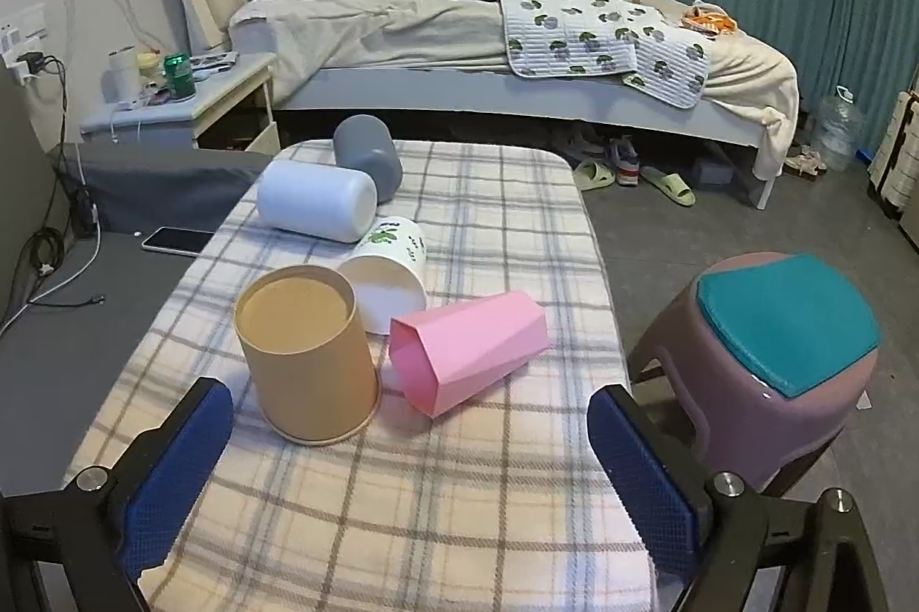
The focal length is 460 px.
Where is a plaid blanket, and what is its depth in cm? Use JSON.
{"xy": [468, 562], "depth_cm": 21.1}
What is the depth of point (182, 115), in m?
0.893
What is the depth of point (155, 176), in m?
0.741
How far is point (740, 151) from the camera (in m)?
1.475
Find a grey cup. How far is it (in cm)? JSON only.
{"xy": [364, 144], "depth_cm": 47.9}
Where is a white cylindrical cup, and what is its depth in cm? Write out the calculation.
Pixel: (298, 197)
Opposite edges: (257, 190), (375, 210)
Size in pixels = √((375 − 257)² + (210 − 190)²) = 120 px
Real size ≈ 11.7 cm
Distance from the camera = focal length × real size / size in pixels = 460 × 11.7 / 120 = 44.9 cm
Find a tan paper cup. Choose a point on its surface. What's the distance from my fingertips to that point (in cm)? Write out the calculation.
Where the fingertips would meet: pixel (415, 382), depth ≈ 12.9 cm
Tan paper cup: pixel (298, 325), depth ≈ 25.0 cm
Ahead = object depth − fingertip depth = 25.0 − 12.9 = 12.1 cm
Right of the fingertips ≈ -6.5 cm
Down from the fingertips ≈ 0.2 cm
Straight-line distance = √(ahead² + right² + down²) = √(12.1² + (-6.5)² + 0.2²) = 13.7 cm
